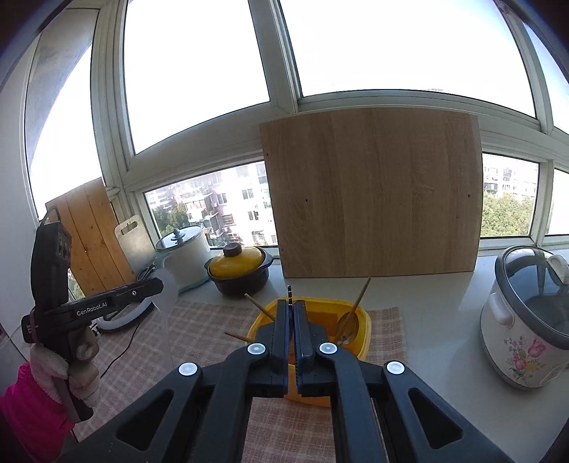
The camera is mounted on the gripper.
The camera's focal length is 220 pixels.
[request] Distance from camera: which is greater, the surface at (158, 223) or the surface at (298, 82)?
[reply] the surface at (158, 223)
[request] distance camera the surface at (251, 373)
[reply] approx. 7 cm
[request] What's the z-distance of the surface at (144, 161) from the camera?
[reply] approx. 63 cm
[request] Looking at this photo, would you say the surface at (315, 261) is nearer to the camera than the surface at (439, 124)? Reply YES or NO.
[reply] NO
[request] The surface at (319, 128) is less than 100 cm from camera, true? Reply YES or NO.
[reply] YES
